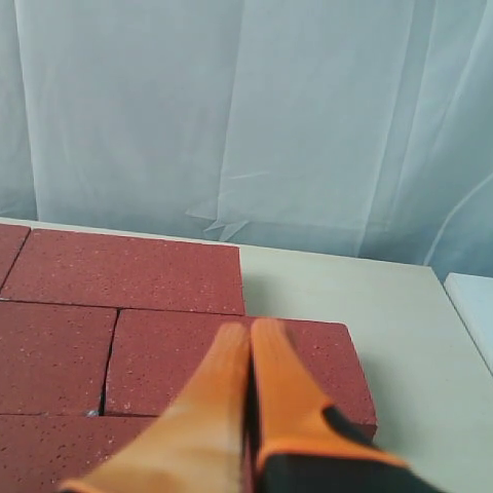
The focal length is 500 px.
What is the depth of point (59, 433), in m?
0.378
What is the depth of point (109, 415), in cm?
39.9
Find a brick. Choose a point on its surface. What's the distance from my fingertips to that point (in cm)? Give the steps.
Where the fingertips would meet: pixel (253, 359), depth ≈ 12.0 cm
Brick: pixel (68, 267), depth ≈ 52.5 cm
Forward = object depth − fingertip depth = 52.5 − 12.0 = 40.5 cm
Right of the fingertips ≈ -19.3 cm
Down from the fingertips ≈ 1.2 cm
Distance = √(forward² + right² + down²) = √(40.5² + (-19.3)² + 1.2²) = 44.9 cm
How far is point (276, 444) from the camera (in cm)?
7.0
